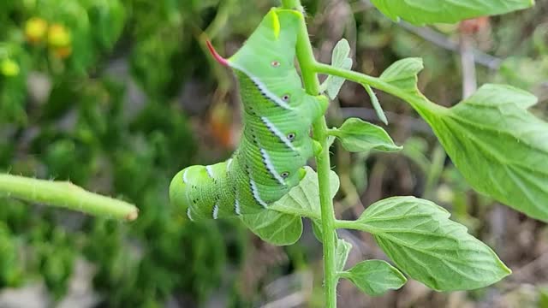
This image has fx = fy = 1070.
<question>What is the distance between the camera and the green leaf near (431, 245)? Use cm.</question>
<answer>26.5 centimeters</answer>
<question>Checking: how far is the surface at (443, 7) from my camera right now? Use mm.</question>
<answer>226 millimeters</answer>
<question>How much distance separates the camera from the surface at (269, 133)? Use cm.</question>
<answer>29.0 centimeters</answer>
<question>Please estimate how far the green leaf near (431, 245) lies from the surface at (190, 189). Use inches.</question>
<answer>3.5 inches</answer>
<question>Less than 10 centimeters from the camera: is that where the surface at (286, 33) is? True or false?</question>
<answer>False</answer>
